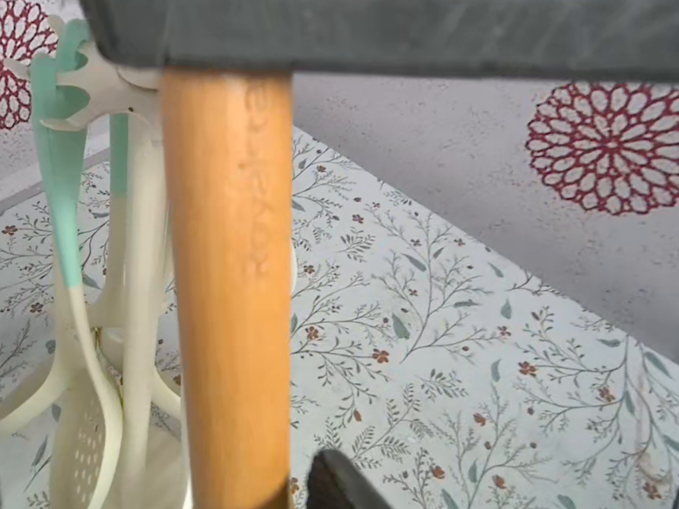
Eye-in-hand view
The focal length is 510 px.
lens-to-spot at (358,332) distance (cm):
64.1
lens-to-spot at (573,456) distance (cm):
63.3
lens-to-spot at (573,443) distance (cm):
64.4
